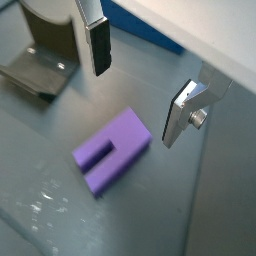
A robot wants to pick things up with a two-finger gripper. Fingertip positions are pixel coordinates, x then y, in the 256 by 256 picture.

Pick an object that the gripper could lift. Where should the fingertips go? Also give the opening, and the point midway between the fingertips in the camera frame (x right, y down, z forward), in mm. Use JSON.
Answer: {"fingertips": [[100, 129], [130, 178]], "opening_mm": 75, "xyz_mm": [-16, 26, 228]}

